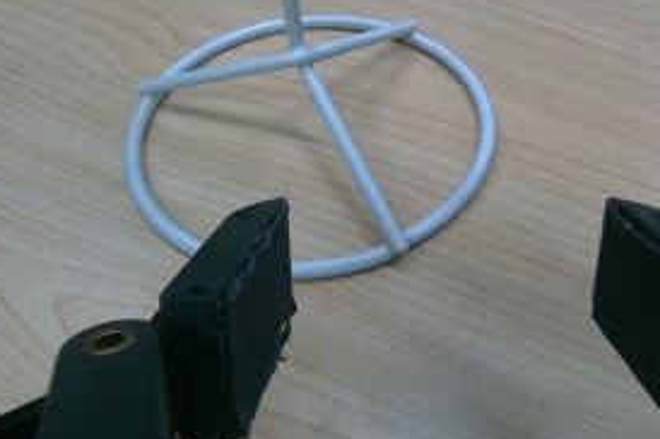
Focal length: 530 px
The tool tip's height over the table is 4.8 cm.
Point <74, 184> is 0.0 cm above the table.
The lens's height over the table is 13.9 cm.
